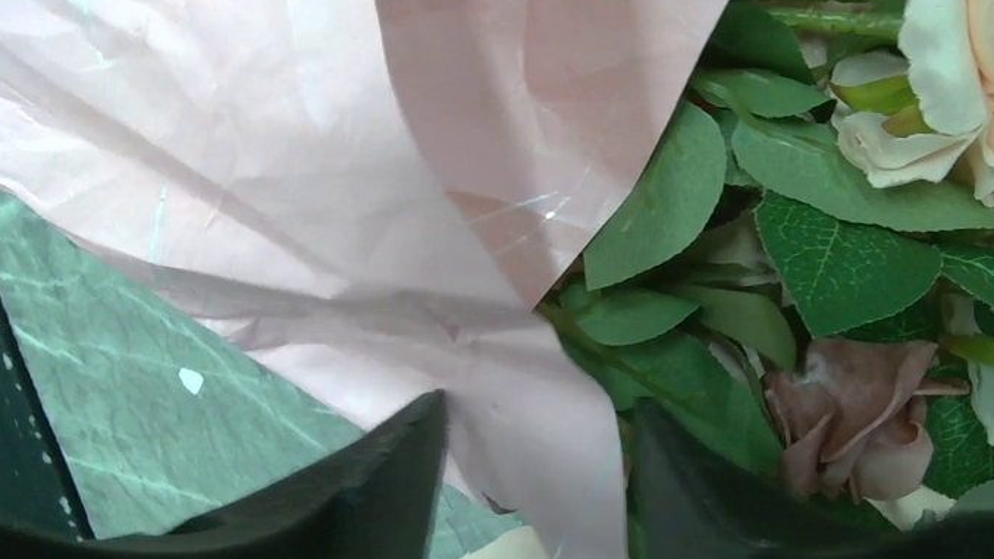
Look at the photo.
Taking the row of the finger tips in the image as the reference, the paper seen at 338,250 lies above it.
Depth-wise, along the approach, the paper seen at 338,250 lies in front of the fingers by 1.9 centimeters.
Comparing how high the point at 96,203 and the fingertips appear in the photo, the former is higher.
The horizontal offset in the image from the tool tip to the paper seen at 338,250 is 4.2 centimeters to the left.
